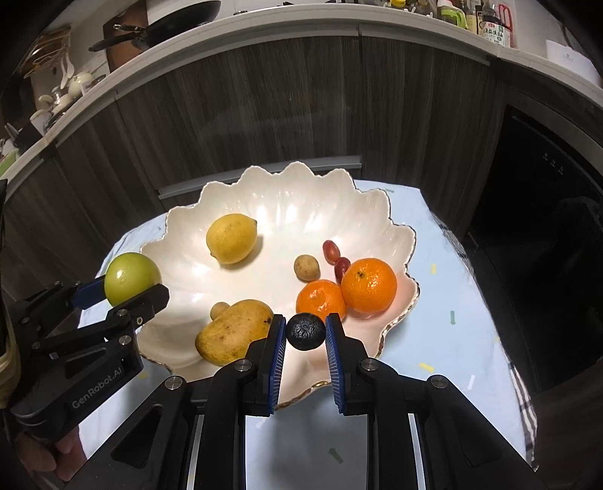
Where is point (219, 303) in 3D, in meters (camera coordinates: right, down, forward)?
(-0.085, 0.043, 0.216)

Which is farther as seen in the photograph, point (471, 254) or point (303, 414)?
point (471, 254)

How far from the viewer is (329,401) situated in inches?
6.75

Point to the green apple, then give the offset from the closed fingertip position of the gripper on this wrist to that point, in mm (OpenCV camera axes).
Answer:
(132, 278), offset (-118, -24, -4)

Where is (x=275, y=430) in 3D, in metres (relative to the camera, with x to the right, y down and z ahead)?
(-0.025, 0.145, 0.158)

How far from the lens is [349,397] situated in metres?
0.064

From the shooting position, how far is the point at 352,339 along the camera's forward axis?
0.097 metres

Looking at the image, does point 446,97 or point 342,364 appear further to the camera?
point 446,97

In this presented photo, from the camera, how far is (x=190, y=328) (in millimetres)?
213

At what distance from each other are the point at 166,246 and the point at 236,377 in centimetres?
23.5

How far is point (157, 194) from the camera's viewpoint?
57.2cm

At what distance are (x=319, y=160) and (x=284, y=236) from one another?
33.4 cm

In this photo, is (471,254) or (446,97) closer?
(446,97)

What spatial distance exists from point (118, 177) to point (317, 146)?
0.588 metres

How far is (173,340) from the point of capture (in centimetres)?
18.3

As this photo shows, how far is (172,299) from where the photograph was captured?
226 mm

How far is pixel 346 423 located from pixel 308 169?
0.284 metres

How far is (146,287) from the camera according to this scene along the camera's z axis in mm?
133
